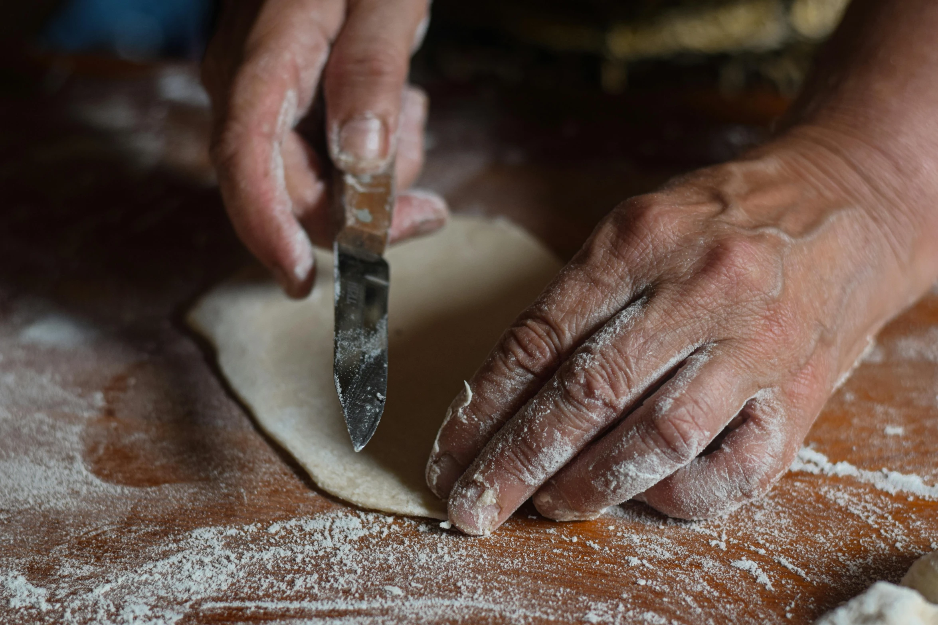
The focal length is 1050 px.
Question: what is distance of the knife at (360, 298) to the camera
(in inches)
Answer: 13.8 in.

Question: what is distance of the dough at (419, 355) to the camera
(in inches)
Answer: 14.9 in.

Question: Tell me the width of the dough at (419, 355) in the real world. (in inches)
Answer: 4.9 in.

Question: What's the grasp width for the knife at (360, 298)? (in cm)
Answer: 1.7 cm.

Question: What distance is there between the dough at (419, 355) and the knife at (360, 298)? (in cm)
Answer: 3.9 cm.

